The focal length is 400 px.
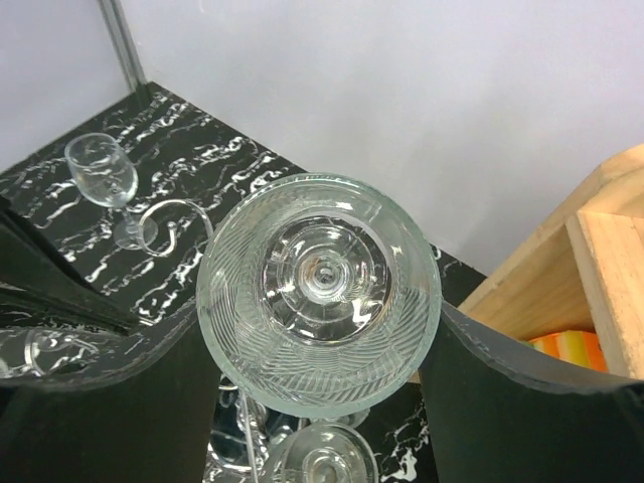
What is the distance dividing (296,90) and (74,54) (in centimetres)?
46.1

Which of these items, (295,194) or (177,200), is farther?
(177,200)

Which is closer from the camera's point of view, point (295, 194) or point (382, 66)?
point (295, 194)

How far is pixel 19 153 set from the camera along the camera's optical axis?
0.757 m

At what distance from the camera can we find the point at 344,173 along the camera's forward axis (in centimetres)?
73.9

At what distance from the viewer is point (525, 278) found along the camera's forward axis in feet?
1.011

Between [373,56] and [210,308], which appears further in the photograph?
[373,56]

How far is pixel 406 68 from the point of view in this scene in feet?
1.708

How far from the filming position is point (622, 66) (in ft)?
1.288

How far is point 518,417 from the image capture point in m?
0.069

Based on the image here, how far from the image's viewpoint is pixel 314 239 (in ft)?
0.392

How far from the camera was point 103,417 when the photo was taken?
0.065 metres

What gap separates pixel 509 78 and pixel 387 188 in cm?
28.3

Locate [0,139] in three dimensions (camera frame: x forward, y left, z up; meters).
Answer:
(0.724, 0.604, 0.198)

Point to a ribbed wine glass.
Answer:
(320,292)

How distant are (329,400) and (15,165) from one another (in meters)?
0.865

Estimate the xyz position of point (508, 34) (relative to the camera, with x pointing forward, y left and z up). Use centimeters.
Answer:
(42.7, -20.0, 23.1)

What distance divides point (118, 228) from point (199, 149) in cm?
22.9
